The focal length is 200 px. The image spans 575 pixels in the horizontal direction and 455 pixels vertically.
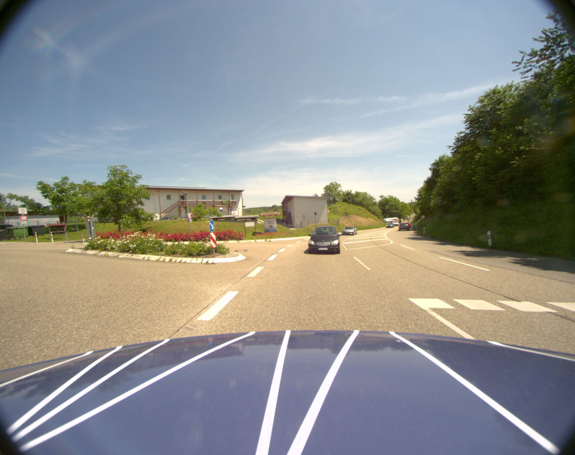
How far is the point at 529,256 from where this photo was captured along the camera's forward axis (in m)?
8.59

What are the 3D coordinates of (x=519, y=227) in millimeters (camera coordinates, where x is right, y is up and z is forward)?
(14127, 156, 12371)

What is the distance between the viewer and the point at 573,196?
10524mm

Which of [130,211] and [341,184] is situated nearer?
[130,211]

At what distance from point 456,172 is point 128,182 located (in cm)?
3694

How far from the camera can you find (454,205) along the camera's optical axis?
2367 centimetres

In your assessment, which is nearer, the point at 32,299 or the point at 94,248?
the point at 32,299

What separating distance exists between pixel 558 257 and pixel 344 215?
130 feet

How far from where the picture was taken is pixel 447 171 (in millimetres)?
27475

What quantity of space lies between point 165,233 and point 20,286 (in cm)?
1403

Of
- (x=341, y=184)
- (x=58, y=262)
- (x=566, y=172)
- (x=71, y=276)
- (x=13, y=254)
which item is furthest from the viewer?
(x=341, y=184)

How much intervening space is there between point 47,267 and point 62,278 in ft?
10.3

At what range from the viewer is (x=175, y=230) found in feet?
71.6

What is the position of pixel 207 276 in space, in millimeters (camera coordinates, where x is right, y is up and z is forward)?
(-2831, -1614, 7041)

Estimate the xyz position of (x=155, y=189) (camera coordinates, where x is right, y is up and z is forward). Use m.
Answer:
(-26.86, 8.11, 40.64)

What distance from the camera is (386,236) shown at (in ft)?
70.7

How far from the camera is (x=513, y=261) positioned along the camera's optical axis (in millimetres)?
7689

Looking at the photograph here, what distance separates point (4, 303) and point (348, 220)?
150 feet

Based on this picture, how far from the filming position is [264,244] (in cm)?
1729

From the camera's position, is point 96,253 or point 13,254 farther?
point 13,254

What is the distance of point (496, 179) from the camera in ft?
51.5

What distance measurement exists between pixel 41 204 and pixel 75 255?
2395 cm

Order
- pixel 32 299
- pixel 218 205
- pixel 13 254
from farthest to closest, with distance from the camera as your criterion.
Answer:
1. pixel 218 205
2. pixel 13 254
3. pixel 32 299
